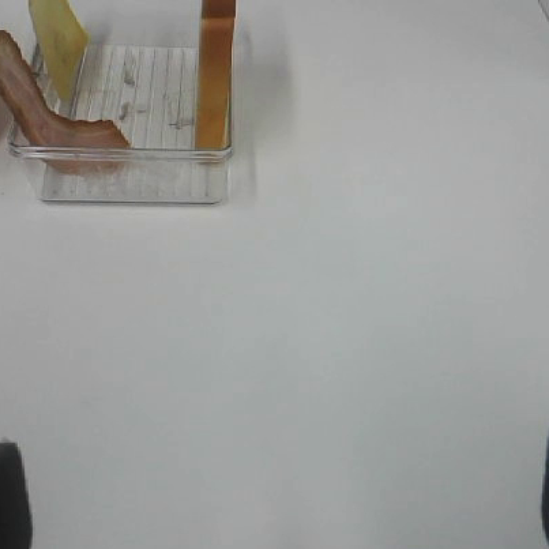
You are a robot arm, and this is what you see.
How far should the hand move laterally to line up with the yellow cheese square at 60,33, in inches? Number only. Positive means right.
-5.6
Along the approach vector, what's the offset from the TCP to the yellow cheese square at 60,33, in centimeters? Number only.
41.7
